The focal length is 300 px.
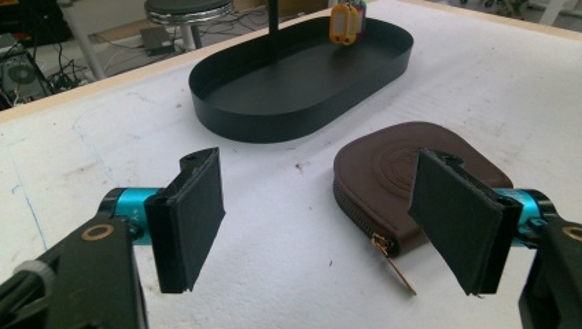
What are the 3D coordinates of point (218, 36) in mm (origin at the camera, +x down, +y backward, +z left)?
(-943, -2181, 532)

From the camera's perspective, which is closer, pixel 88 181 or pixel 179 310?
pixel 179 310

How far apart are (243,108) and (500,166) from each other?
0.237 meters

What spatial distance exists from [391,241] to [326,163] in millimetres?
93

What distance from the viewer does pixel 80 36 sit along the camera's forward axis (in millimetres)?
1435

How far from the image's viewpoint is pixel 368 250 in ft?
0.615

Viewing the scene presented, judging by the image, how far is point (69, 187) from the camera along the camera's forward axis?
23.1cm

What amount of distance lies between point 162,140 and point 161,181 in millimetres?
56

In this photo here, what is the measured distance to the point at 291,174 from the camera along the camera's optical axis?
238 mm

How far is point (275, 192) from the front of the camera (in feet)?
0.736

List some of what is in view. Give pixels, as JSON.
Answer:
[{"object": "pouch", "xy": [412, 170]}]

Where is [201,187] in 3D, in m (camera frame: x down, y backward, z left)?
(0.007, -0.087, 0.026)

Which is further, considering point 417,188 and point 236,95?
point 236,95

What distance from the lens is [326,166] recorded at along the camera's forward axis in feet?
0.802

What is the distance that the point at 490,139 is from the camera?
10.54 inches

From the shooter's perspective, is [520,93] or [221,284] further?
[520,93]

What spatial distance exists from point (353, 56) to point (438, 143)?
219 millimetres

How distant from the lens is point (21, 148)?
267mm
